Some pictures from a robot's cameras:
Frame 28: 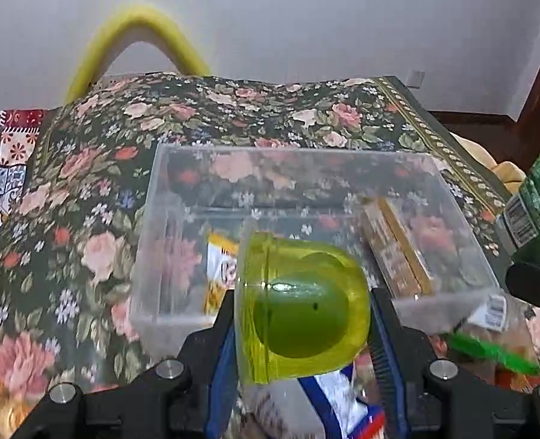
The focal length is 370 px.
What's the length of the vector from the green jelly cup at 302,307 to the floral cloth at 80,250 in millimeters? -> 278 mm
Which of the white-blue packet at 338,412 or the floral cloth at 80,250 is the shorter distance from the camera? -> the white-blue packet
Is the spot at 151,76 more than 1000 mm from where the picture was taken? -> no
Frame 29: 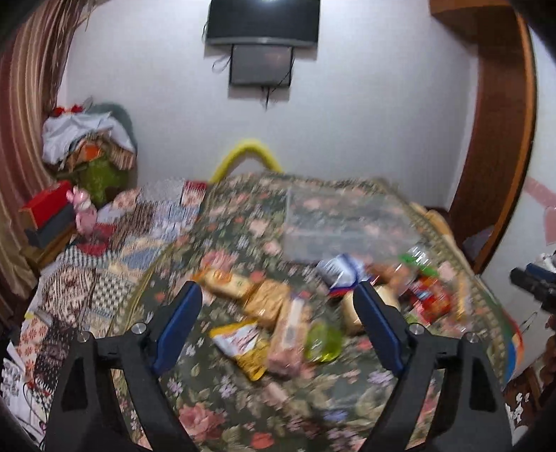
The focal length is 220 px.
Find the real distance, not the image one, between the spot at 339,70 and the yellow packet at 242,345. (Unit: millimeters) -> 1653 mm
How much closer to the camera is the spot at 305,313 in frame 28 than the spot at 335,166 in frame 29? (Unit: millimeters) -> 1527 mm
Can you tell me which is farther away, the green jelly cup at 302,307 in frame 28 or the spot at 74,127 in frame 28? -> the spot at 74,127 in frame 28
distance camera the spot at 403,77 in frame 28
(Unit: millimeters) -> 1619 mm
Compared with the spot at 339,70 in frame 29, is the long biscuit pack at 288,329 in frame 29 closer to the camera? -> yes
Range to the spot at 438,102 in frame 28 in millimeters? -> 1791 mm
